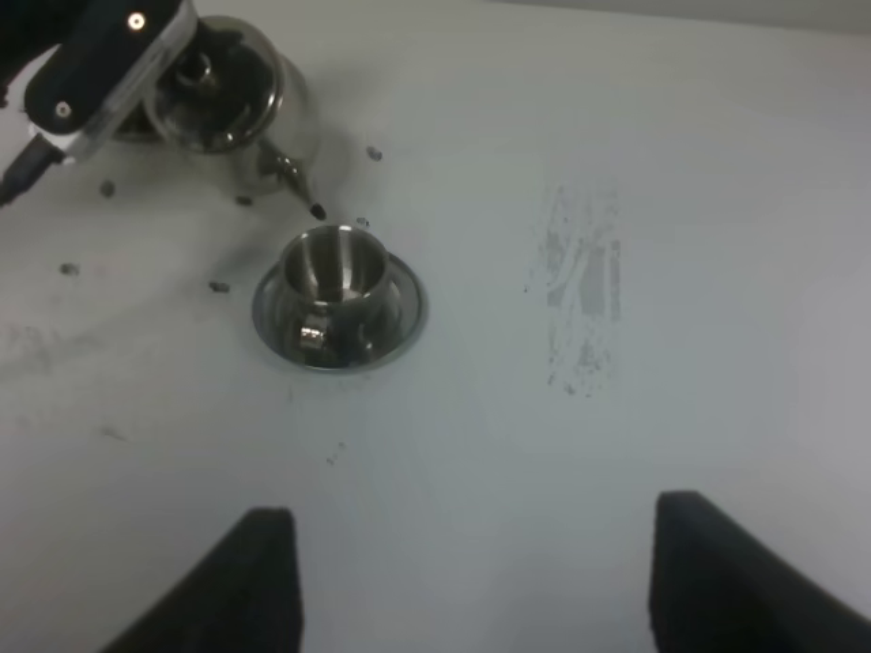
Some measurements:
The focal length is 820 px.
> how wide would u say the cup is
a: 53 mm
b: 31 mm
a
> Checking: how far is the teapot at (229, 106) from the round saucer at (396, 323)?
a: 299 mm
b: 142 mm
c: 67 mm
b
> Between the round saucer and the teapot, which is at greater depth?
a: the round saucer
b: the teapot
a
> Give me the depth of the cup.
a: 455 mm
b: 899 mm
a
